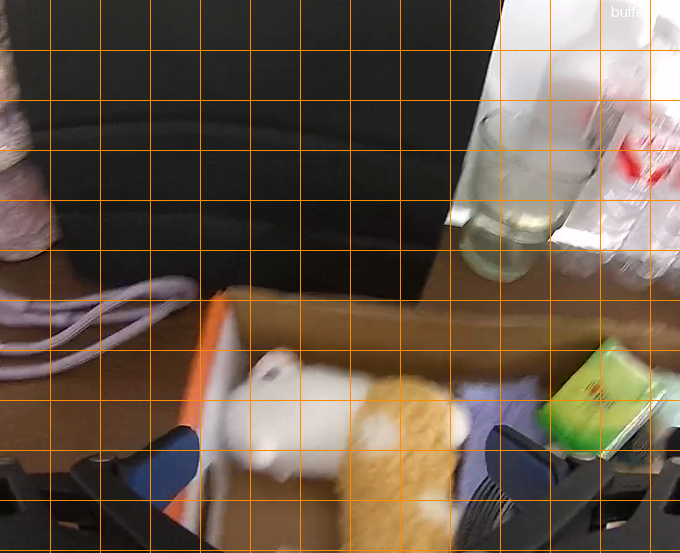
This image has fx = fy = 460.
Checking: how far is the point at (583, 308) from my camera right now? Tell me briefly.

Looks like 0.329 m.

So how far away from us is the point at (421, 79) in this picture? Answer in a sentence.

Its depth is about 0.190 m.

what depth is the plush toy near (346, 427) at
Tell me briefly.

Looks like 0.199 m.

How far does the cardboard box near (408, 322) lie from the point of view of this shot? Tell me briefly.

Close to 0.227 m.

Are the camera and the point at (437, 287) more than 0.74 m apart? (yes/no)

no

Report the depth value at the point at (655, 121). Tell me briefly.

0.246 m from the camera.

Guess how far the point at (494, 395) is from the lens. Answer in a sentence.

That's 0.225 m.

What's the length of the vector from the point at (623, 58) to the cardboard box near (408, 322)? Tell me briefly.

Somewhere around 0.237 m.

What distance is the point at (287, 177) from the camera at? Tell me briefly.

Approximately 0.240 m.

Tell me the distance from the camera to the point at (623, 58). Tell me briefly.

Looks like 0.245 m.

